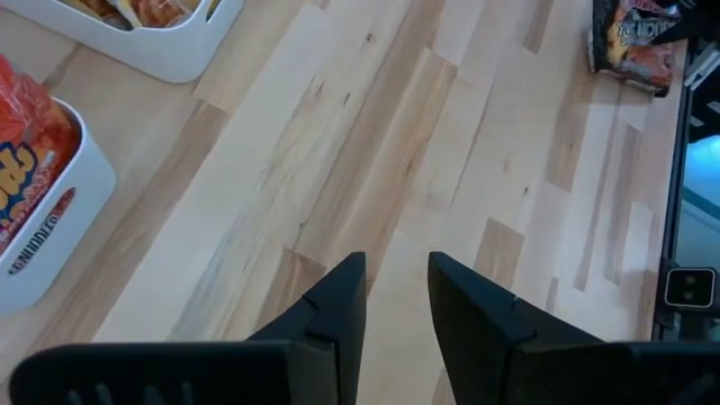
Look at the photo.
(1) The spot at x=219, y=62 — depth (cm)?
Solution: The camera is 32.7cm from the spot at x=219, y=62.
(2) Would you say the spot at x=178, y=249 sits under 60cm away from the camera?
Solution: yep
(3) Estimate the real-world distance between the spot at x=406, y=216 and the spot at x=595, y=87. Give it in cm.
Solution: I'd say 33.3cm.
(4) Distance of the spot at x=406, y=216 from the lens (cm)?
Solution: The camera is 34.6cm from the spot at x=406, y=216.
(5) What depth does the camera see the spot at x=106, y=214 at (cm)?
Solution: 27.3cm or so.
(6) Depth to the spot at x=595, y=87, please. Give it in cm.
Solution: 47.0cm, roughly.
